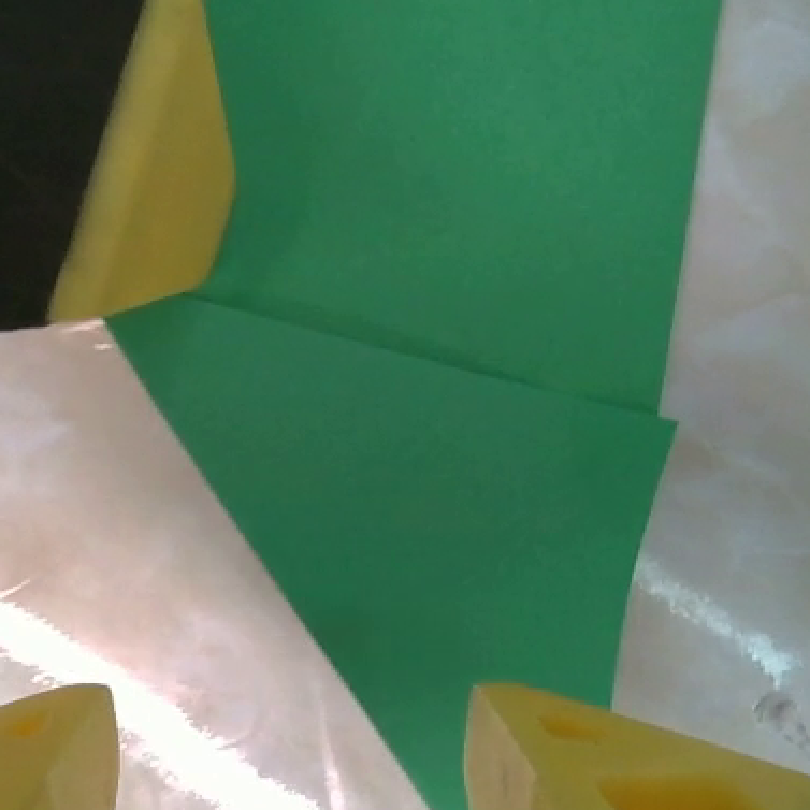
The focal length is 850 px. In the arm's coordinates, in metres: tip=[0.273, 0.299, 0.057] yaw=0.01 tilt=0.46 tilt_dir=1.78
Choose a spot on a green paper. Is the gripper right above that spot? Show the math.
Green paper: at (443, 514)
Where the gripper would land: (319, 615)
Error right in the image ≈ 0.020 m
Error up in the image ≈ 0.017 m
Image right, in the arm's axes = (cos(yaw), sin(yaw)) = (cos(0.01), sin(0.01)) = (1.000, 0.010)
Image up, in the arm's axes = (-sin(yaw), cos(yaw)) = (-0.010, 1.000)
Move = error right * image right + error up * image up = 0.020 * (1.000, 0.010) + 0.017 * (-0.010, 1.000) = (0.020, 0.017) m
New position = tip + move = (0.273, 0.299) + (0.020, 0.017) = (0.293, 0.316) m
Length of the move = sqrt(0.020^2 + 0.017^2) = 0.026 m
Lined up (within 0.02 m)? 0.026 >= 0.02, so no
